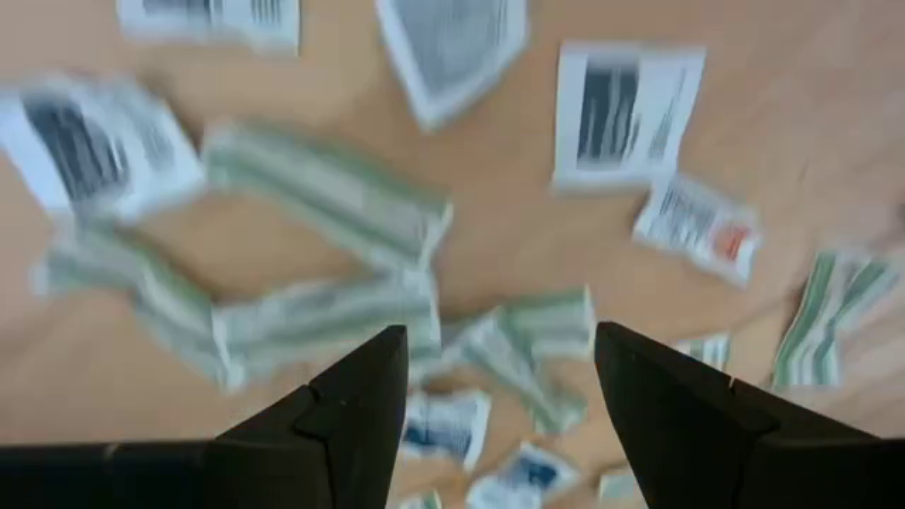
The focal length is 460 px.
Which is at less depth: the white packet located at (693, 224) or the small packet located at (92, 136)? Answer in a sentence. From the camera's viewpoint, the closer of the white packet located at (693, 224) and the small packet located at (92, 136) is the small packet.
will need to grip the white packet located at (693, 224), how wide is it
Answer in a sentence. The span of the white packet located at (693, 224) from edge to edge is 2.9 cm.
